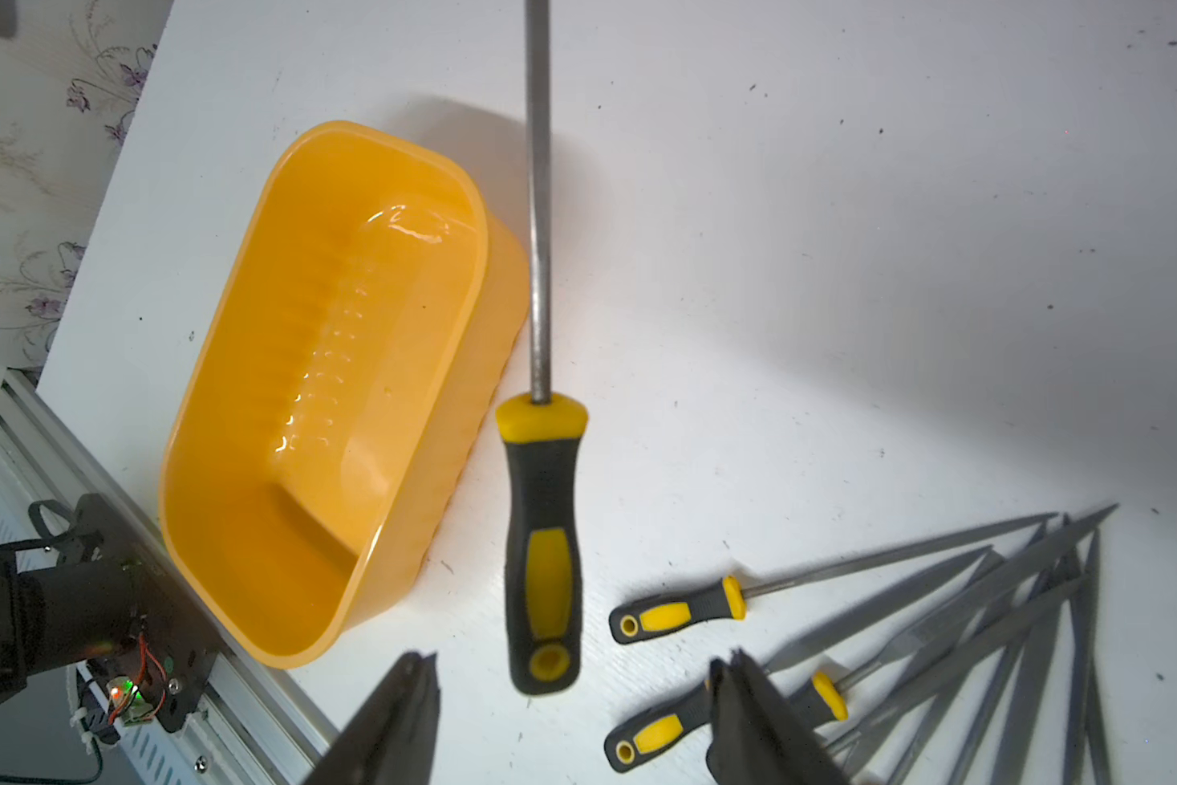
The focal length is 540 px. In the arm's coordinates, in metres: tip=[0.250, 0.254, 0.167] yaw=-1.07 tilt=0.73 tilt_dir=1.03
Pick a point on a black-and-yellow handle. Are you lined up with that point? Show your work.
Black-and-yellow handle: at (652, 616)
Where the gripper would land, going straight down: (715, 550)
Error right in the picture ≈ -0.026 m
Error up in the picture ≈ -0.027 m
Picture right, in the arm's axes = (cos(yaw), sin(yaw)) = (cos(-1.07), sin(-1.07)) = (0.480, -0.877)
Picture up, in the arm's axes = (-sin(yaw), cos(yaw)) = (0.877, 0.480)
Move = error right × picture right + error up × picture up = -0.026 × (0.480, -0.877) + (-0.027) × (0.877, 0.480) = (-0.036, 0.010) m
Goal = tip + move = (0.250, 0.254) + (-0.036, 0.010) = (0.214, 0.264) m
Distance to move = √((-0.036)² + 0.010²) = 0.037 m
Lined up (within 0.02 m)? 0.037 ≥ 0.02, so no
